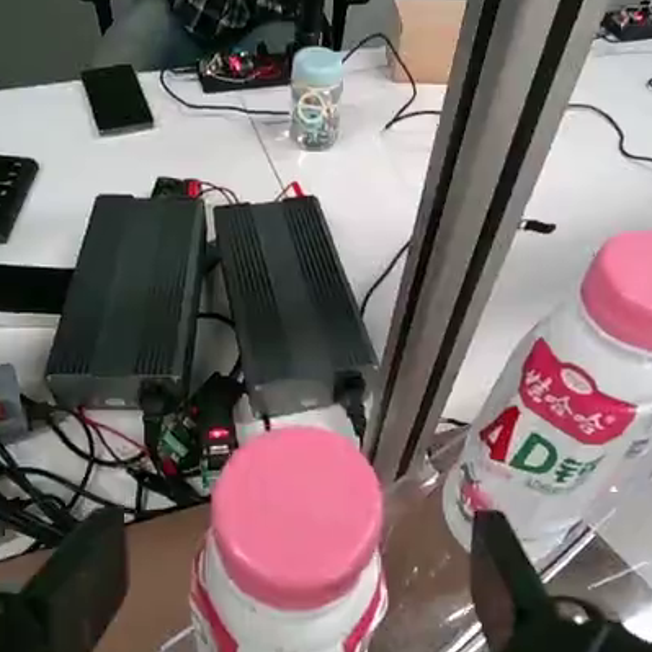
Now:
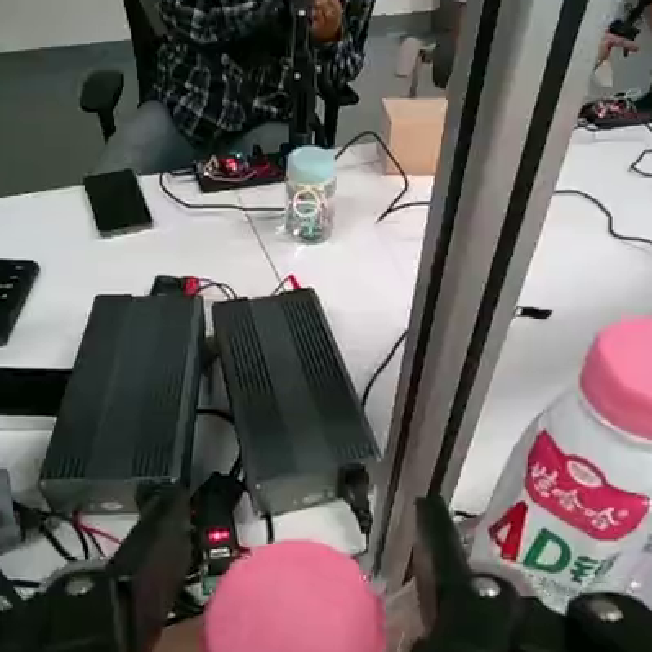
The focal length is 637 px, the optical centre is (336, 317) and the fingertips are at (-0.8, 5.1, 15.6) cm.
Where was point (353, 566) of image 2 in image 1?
[355, 454]
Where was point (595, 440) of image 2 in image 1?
[590, 349]
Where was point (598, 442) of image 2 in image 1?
[593, 351]
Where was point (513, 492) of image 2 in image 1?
[507, 397]
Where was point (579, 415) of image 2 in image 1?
[577, 325]
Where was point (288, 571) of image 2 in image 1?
[294, 459]
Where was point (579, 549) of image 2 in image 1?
[565, 452]
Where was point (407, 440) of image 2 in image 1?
[404, 350]
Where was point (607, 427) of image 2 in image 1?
[603, 337]
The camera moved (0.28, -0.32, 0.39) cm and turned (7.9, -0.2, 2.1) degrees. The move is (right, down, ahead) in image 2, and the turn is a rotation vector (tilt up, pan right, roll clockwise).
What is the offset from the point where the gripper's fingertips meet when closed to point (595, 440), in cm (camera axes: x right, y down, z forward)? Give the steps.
In image 1: (590, 349)
Lens distortion: small, but there's too little parallax to triangulate reliably
Depth: about 20.5 cm
Right of the camera = (x - centre x) * depth / focal length = (595 - 336) * 20.5 / 637 = 8.3 cm
Down from the camera = (y - centre y) * depth / focal length = (440 - 317) * 20.5 / 637 = 4.0 cm
Offset = (right, down, depth) - fingertips = (8.3, 4.0, 20.5) - (-0.8, 5.1, 15.6) = (9.1, -1.1, 4.9) cm
Between the fingers? no
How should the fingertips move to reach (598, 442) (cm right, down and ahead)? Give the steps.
In image 1: (593, 351)
Lens distortion: small, but there's too little parallax to triangulate reliably
Depth: about 20.5 cm
Right of the camera = (x - centre x) * depth / focal length = (598 - 336) * 20.5 / 637 = 8.4 cm
Down from the camera = (y - centre y) * depth / focal length = (442 - 317) * 20.5 / 637 = 4.0 cm
Offset = (right, down, depth) - fingertips = (8.4, 4.0, 20.5) - (-0.8, 5.1, 15.6) = (9.2, -1.1, 4.9) cm
Between the fingers? no
